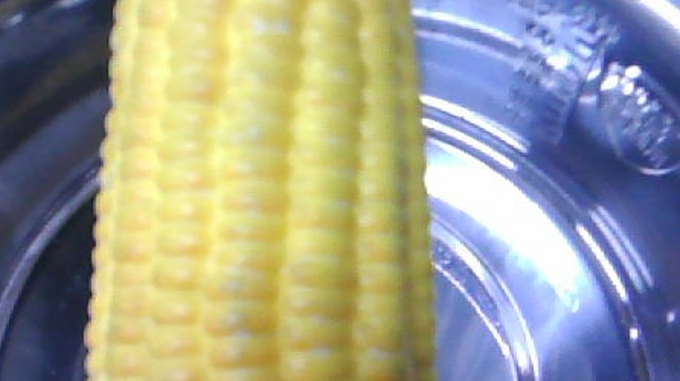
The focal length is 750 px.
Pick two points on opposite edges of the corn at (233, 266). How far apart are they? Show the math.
Actual size ≈ 4.3 cm
Endpoints: (95, 268), (430, 265)
Size in pixels = sqrt((430 - 95)^2 + (268 - 265)^2) = 335 px
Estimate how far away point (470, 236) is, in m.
0.220
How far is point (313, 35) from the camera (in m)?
0.093
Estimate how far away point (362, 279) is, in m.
0.089
